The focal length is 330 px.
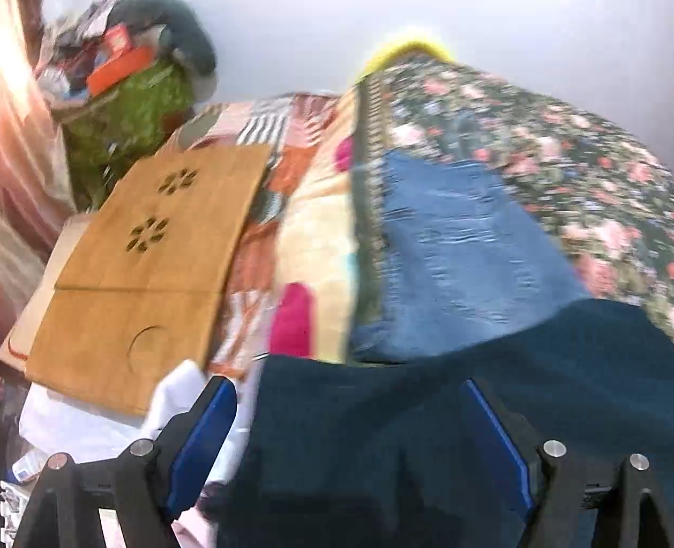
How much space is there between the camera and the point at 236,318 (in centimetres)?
40.1

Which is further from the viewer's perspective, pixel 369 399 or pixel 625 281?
pixel 625 281

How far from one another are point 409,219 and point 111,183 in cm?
147.5

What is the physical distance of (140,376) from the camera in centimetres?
31.2

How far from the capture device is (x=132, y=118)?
0.936m

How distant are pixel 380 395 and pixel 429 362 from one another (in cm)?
4.8

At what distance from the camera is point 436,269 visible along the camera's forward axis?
0.339m

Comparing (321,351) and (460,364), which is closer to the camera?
(460,364)

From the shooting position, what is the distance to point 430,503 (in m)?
0.165

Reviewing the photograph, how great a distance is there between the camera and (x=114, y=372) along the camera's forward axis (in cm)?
31.4

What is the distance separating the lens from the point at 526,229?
1.138 ft

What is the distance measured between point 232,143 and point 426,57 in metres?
0.954

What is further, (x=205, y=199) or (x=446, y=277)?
(x=205, y=199)

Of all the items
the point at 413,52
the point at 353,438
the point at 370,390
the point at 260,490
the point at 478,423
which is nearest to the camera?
the point at 478,423

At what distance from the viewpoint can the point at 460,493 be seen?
0.167 metres

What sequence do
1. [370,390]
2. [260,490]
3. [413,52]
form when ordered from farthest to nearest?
[413,52]
[370,390]
[260,490]

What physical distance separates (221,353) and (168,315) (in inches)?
3.14

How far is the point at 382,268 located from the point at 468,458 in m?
0.219

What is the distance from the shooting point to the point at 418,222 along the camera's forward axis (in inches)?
14.77

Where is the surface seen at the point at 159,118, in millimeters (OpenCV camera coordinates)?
(-686, -609, 1040)

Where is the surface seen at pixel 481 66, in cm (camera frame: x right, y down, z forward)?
(60.2, -89.9, 111.0)

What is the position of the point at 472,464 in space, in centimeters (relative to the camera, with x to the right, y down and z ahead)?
(8.9, 12.5, 17.8)

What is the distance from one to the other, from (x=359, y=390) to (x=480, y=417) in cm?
14.2
